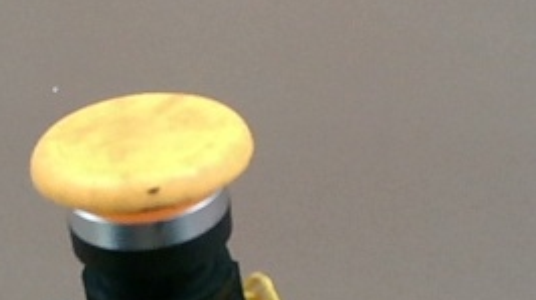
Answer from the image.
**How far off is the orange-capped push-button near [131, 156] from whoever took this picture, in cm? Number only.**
12.4

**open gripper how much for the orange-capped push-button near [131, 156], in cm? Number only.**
3.5

